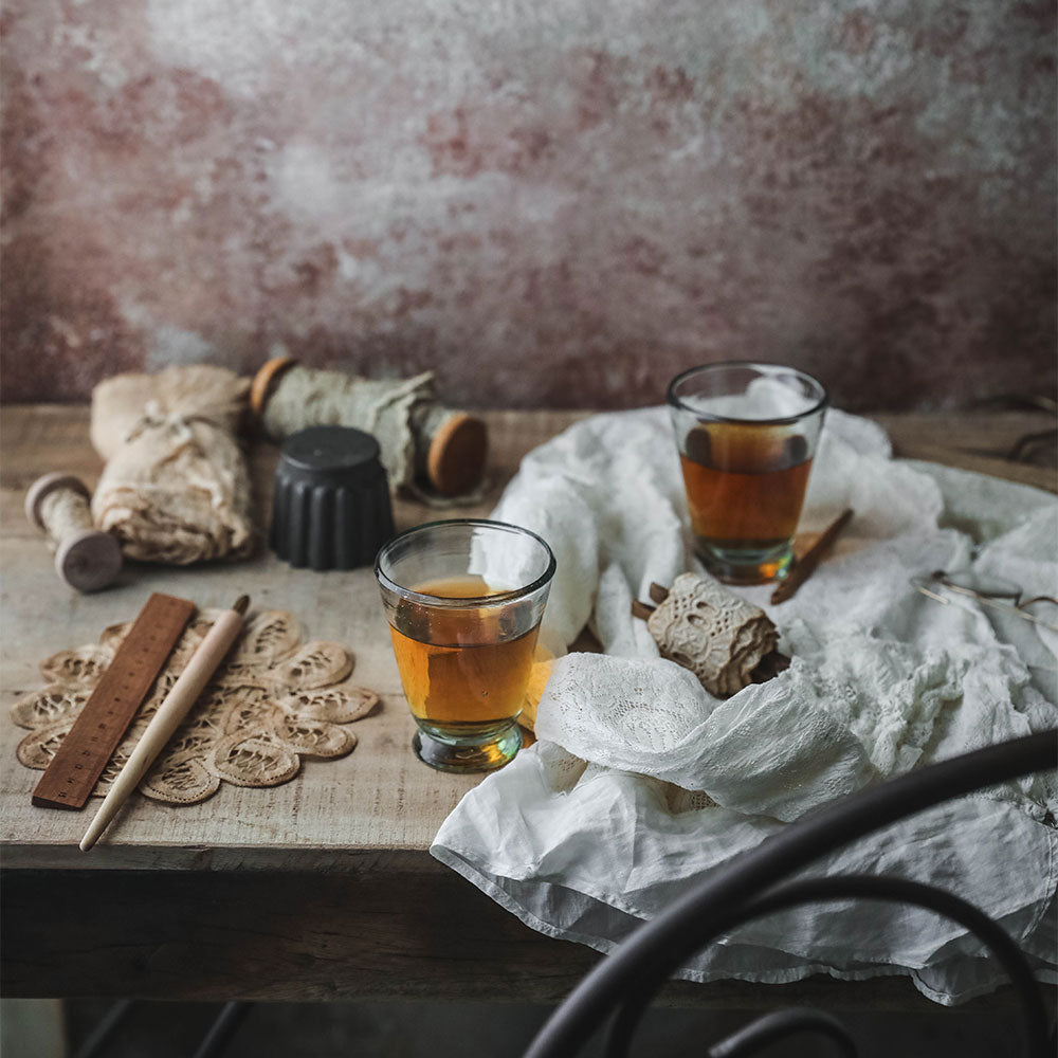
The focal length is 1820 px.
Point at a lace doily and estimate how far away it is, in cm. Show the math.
Location: (223, 717)
Edge pixels: (14, 721), (376, 698)
Span in pixels = √((376 - 14)² + (721 - 698)²) = 363 px
True span ≈ 13.8 cm
Distance = focal length · true span / span in pixels = 1820 · 13.8 / 363 = 69.2 cm
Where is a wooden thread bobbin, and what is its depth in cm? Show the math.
Location: (430, 431)
Edge pixels: (254, 376), (485, 462)
Span in pixels = √((485 - 254)² + (462 - 376)²) = 246 px
True span ≈ 11.7 cm
Distance = focal length · true span / span in pixels = 1820 · 11.7 / 246 = 86.6 cm
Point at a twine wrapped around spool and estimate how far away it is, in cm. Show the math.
Location: (381, 416)
Edge pixels: (254, 378), (485, 460)
Span in pixels = √((485 - 254)² + (460 - 378)²) = 245 px
True span ≈ 11.8 cm
Distance = focal length · true span / span in pixels = 1820 · 11.8 / 245 = 87.7 cm
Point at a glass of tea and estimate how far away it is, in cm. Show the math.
Location: (466, 633)
Edge pixels: (463, 518), (466, 770)
Span in pixels = √((466 - 463)² + (770 - 518)²) = 252 px
True span ≈ 9.1 cm
Distance = focal length · true span / span in pixels = 1820 · 9.1 / 252 = 65.7 cm
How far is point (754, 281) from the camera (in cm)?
95.2
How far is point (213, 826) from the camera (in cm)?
63.4
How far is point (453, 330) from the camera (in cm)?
96.8
